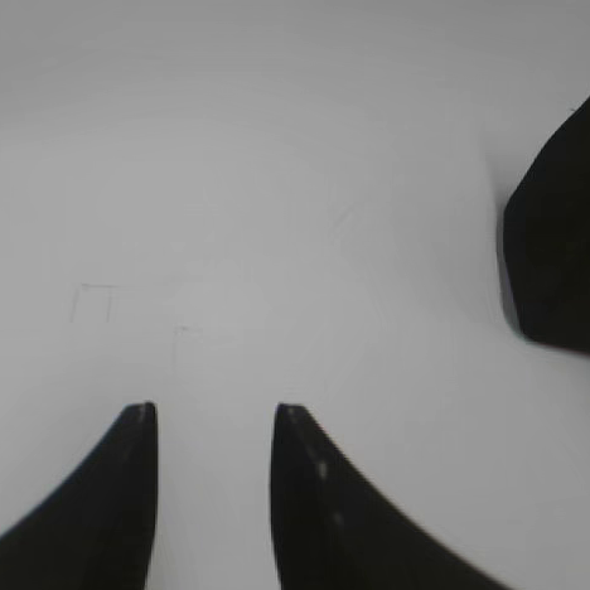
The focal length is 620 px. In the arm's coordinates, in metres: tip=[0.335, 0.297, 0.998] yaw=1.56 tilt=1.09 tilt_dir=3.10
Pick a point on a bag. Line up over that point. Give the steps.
Bag: pixel (562, 246)
Going straight down, the gripper lands: below the picture
Gap right in the picture ≈ 0.182 m
Gap up in the picture ≈ 0.170 m
Picture right, in the arm's axes = (cos(yaw), sin(yaw)) = (cos(1.56), sin(1.56)) = (0.011, 1.000)
Picture up, in the arm's axes = (-sin(yaw), cos(yaw)) = (-1.000, 0.011)
Move = gap right × picture right + gap up × picture up = 0.182 × (0.011, 1.000) + 0.170 × (-1.000, 0.011) = (-0.168, 0.184) m
Goal = tip + move = (0.335, 0.297) + (-0.168, 0.184) = (0.167, 0.481) m
Distance to move = √((-0.168)² + 0.184²) = 0.249 m
Already lined up (within 0.02 m)? 0.249 ≥ 0.02, so no
